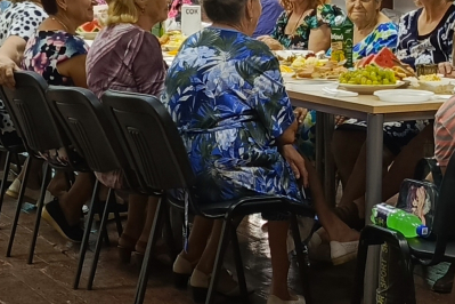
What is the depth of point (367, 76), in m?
3.86
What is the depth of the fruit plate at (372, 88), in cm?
376.0
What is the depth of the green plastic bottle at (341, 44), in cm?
496.1
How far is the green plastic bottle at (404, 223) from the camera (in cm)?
297.7
